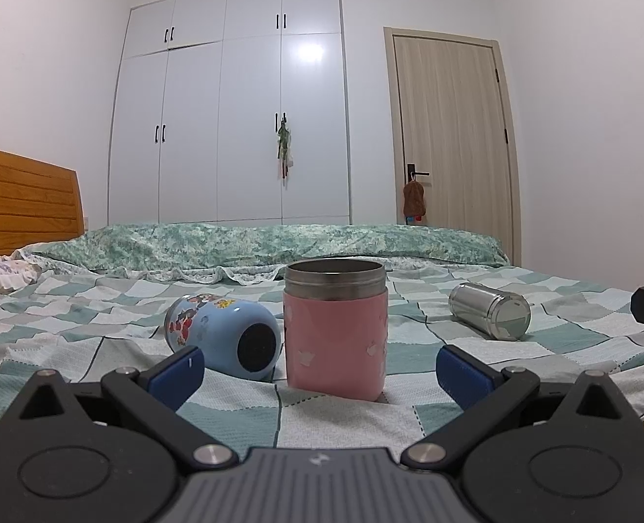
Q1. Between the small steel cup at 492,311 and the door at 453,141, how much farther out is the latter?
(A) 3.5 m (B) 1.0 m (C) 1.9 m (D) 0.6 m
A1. C

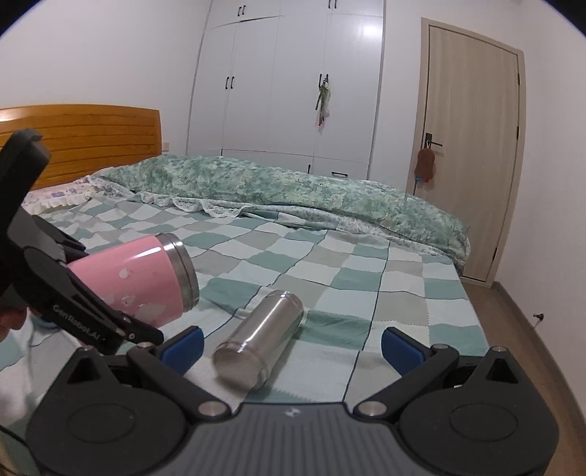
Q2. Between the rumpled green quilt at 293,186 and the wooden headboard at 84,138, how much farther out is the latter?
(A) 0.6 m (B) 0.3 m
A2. B

